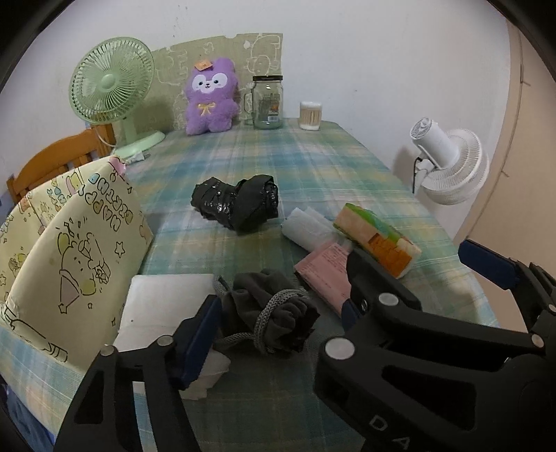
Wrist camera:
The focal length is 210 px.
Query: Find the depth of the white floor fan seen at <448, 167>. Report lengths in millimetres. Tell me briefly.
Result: 466 millimeters.
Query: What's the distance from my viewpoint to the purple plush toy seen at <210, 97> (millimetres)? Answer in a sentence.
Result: It's roughly 407 millimeters from the lens.
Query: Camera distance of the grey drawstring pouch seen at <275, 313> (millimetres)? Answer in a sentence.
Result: The depth is 107 millimeters.
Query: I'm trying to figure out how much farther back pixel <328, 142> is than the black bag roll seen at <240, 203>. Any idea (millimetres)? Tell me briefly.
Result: 225 millimeters farther.
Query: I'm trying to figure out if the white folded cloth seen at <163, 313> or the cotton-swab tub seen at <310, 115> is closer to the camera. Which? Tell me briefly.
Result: Should be the white folded cloth.
